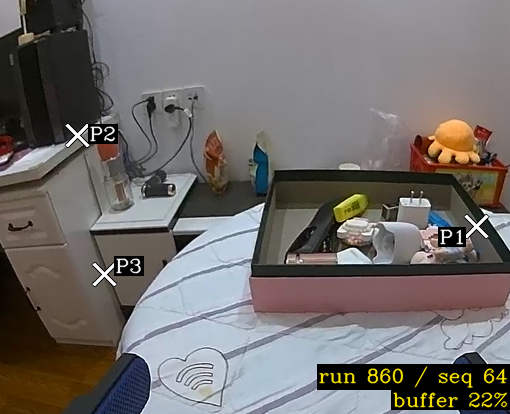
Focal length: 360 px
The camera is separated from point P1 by 0.4 m.
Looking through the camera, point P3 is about 1.2 m away.
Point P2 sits 1.1 m from the camera.
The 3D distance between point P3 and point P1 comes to 1.2 m.
